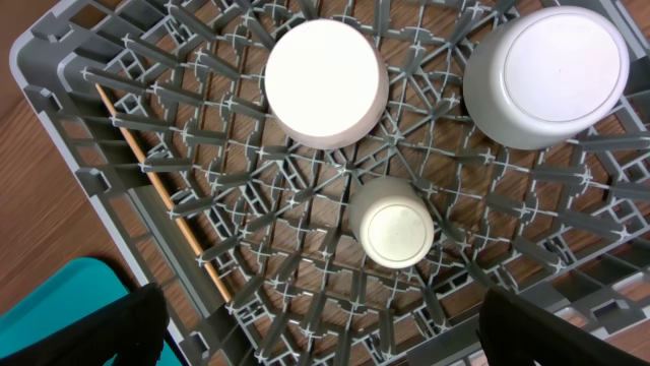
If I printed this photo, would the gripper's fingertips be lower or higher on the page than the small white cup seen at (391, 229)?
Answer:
In the photo, the gripper's fingertips appear lower than the small white cup seen at (391, 229).
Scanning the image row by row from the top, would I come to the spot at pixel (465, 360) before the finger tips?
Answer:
No.
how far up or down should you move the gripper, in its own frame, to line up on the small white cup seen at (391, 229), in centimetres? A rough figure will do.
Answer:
The up/down offset of the small white cup seen at (391, 229) from the tool axis, in gripper coordinates, is 7 centimetres down.
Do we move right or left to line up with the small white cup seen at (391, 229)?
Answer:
I'm going with right.
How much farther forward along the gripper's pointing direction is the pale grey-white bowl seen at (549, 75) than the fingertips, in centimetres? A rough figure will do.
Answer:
Roughly 19 centimetres ahead of the tips.
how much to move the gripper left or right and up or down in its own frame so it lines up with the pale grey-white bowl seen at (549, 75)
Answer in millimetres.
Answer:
You'd move 171 millimetres to the right and 42 millimetres up.
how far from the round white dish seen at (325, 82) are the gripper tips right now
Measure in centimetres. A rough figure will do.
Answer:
22 centimetres from the fingertips.
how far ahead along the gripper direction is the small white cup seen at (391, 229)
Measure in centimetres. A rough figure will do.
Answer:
14 centimetres forward.
